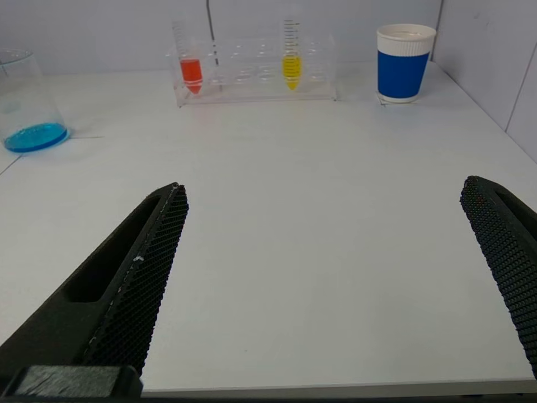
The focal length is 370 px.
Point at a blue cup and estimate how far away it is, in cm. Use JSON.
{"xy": [404, 38], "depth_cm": 45.8}
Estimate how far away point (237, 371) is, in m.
0.217
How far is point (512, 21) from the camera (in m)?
0.422
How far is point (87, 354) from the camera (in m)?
0.066
